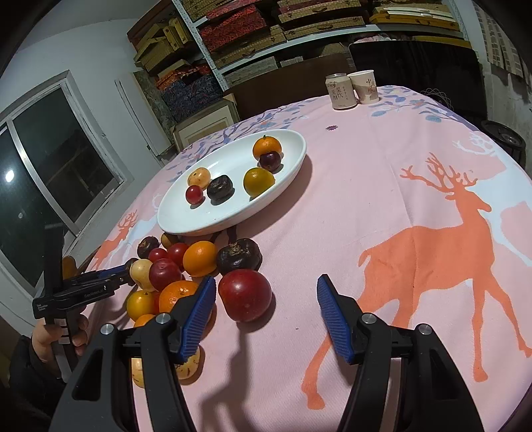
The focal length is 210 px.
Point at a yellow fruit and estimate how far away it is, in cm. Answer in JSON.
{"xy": [259, 180], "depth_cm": 23.2}
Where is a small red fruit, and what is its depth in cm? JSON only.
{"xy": [158, 252], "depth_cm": 23.9}
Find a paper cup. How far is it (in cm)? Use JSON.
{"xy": [362, 80], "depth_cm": 35.6}
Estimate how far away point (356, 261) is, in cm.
15.0
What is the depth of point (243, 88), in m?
1.194
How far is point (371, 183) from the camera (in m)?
0.204
